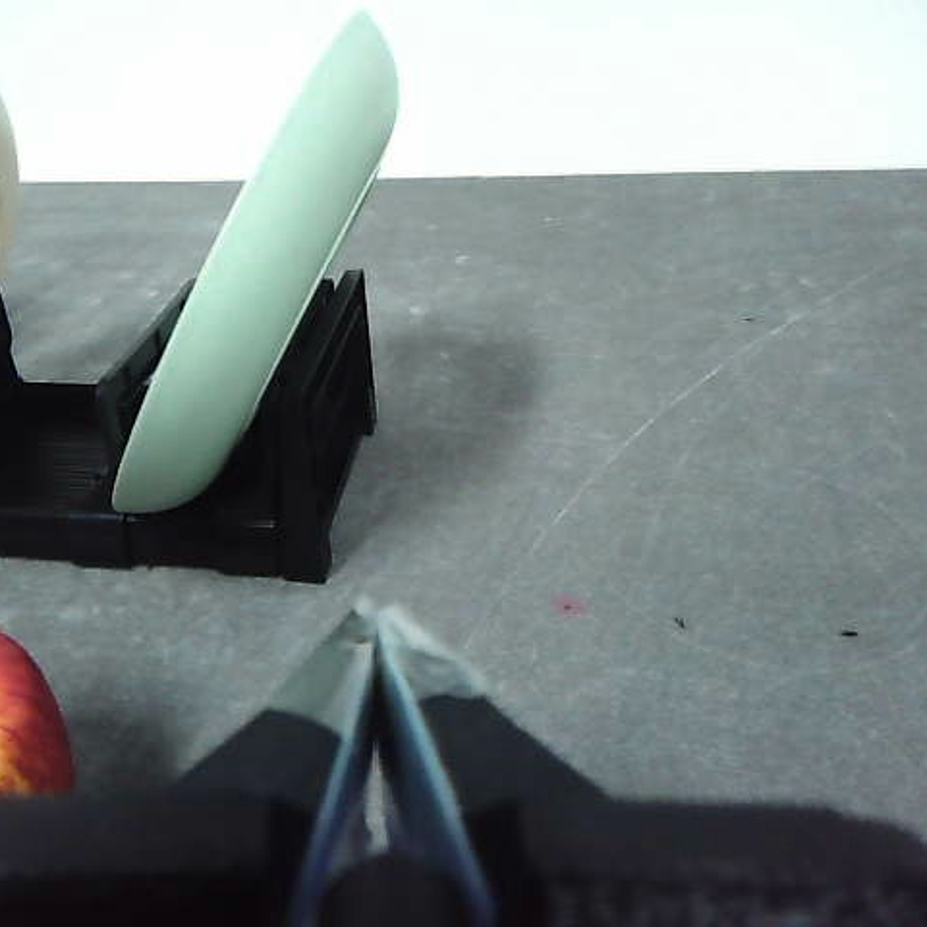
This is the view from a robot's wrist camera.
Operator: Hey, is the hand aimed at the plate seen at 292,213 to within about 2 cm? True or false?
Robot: false
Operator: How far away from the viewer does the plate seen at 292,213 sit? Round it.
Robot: 24 cm.
